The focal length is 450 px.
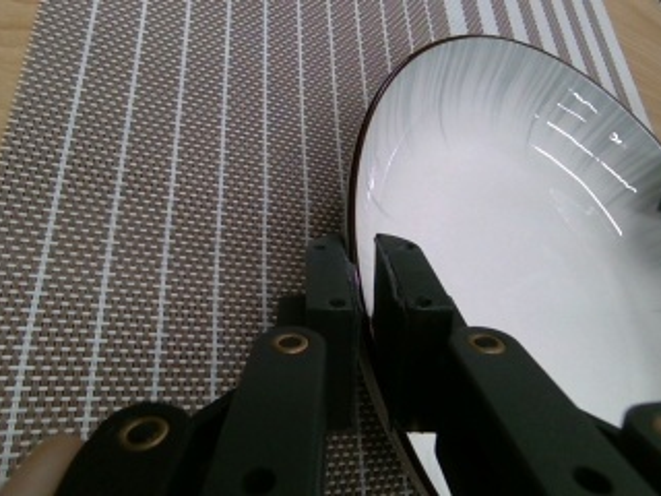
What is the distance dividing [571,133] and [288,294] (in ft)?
0.454

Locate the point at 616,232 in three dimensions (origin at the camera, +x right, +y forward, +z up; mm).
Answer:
(120, 190, 6)

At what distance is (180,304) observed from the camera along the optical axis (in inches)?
4.16

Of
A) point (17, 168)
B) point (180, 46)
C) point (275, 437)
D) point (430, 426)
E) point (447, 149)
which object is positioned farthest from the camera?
point (447, 149)

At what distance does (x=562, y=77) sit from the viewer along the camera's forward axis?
0.172 metres

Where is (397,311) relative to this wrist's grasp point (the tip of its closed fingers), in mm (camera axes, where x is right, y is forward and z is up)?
(4, -35, -4)

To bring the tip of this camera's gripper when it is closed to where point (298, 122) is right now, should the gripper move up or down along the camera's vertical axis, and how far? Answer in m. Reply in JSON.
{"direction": "up", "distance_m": 0.046}

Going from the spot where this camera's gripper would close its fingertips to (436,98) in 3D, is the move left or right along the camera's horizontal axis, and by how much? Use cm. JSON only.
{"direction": "right", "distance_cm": 2.9}

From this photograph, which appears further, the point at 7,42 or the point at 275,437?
the point at 7,42

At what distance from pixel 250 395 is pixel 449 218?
0.360 ft

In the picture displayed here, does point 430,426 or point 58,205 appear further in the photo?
point 58,205

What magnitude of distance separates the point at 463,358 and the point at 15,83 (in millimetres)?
119

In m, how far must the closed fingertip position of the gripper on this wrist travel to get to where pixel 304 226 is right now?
0.026

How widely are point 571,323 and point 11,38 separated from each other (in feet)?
0.643

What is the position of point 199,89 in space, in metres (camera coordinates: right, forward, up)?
(-0.038, 0.129, 0.046)

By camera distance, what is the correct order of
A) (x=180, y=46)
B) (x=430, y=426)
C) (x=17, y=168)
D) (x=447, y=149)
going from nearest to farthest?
1. (x=430, y=426)
2. (x=17, y=168)
3. (x=180, y=46)
4. (x=447, y=149)

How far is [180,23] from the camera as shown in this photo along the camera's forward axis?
0.442ft

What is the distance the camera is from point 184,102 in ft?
0.413

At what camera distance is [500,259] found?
15.9 centimetres

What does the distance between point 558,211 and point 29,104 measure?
0.183 m

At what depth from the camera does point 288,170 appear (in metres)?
0.134

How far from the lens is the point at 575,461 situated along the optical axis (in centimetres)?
4.8

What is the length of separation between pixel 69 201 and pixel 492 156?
0.144m

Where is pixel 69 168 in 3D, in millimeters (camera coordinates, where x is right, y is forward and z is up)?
(-63, 105, 19)

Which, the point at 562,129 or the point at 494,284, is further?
the point at 562,129

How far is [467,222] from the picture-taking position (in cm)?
15.6

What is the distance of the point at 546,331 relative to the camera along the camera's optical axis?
0.517 ft
